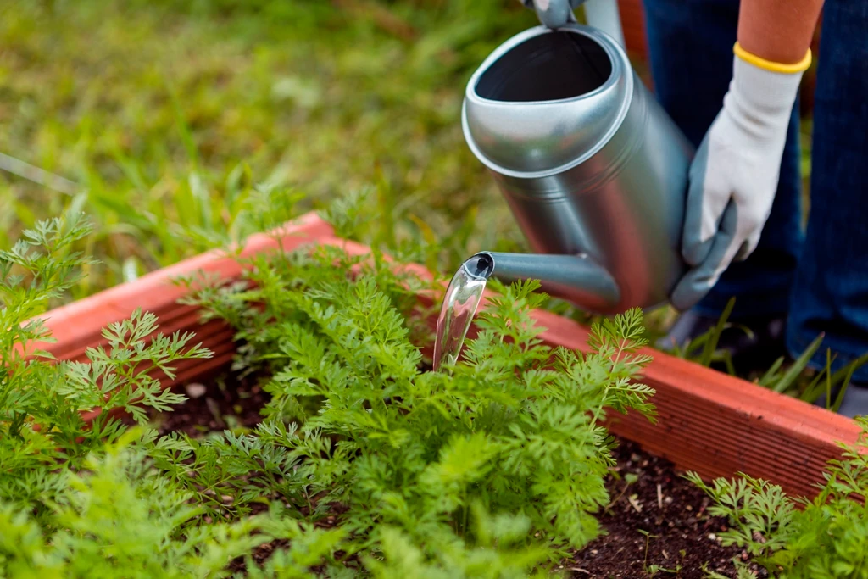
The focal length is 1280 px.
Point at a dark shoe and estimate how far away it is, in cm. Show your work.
Position in the image: (732, 339)
Edge pixels: (661, 337), (785, 347)
Size in the image = √((785 - 661)² + (347 - 337)²) = 124 px
Actual size ≈ 11.9 cm
Distance = focal length × actual size / size in the image = 1280 × 11.9 / 124 = 122.8 cm
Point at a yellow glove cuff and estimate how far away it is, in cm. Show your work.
Position in the image: (770, 64)
Edge pixels: (732, 51), (807, 68)
Size in the image = √((807 - 732)² + (68 - 51)²) = 77 px
Actual size ≈ 5.8 cm
Distance = focal length × actual size / size in the image = 1280 × 5.8 / 77 = 96.4 cm
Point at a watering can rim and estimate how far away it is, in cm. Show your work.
Position in the image: (607, 86)
Edge pixels: (463, 130), (629, 64)
Size in the image = √((629 - 463)² + (130 - 64)²) = 179 px
Actual size ≈ 13.7 cm
Distance = focal length × actual size / size in the image = 1280 × 13.7 / 179 = 98.0 cm
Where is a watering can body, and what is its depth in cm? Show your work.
Position in the image: (581, 169)
Edge pixels: (527, 30), (642, 306)
Size in the image = √((642 - 527)² + (306 - 30)²) = 299 px
Actual size ≈ 23.3 cm
Distance = focal length × actual size / size in the image = 1280 × 23.3 / 299 = 99.7 cm
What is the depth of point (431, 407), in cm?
82.9
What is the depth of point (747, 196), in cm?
103.2
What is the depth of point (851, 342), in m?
1.099
